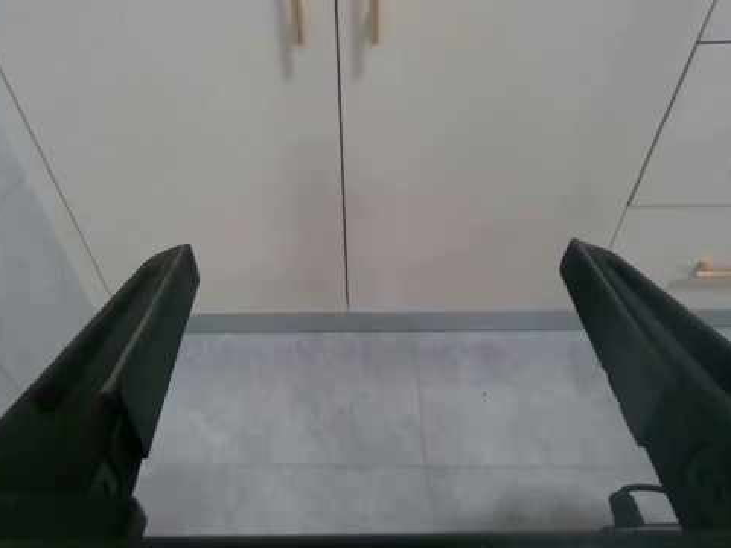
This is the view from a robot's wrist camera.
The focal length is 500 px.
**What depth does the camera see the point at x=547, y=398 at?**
Depth: 87.1 cm.

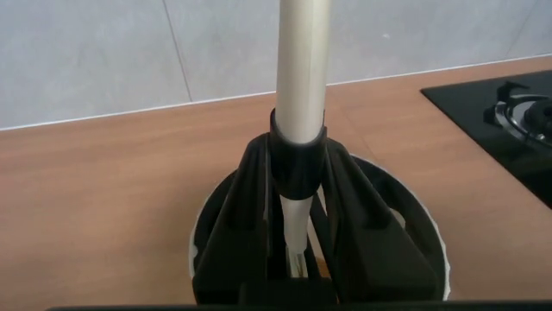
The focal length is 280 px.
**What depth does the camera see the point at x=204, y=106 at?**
Depth: 58.3 cm.

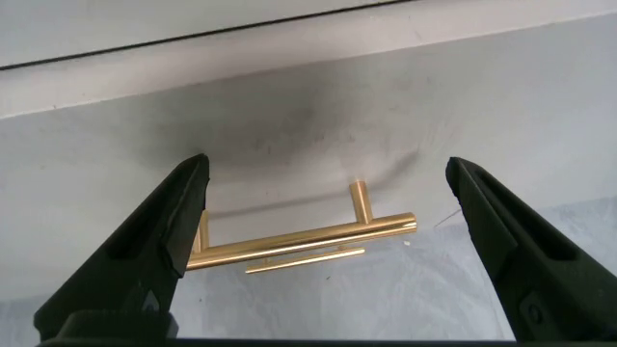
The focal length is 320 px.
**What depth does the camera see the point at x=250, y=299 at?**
Depth: 58.9 cm.

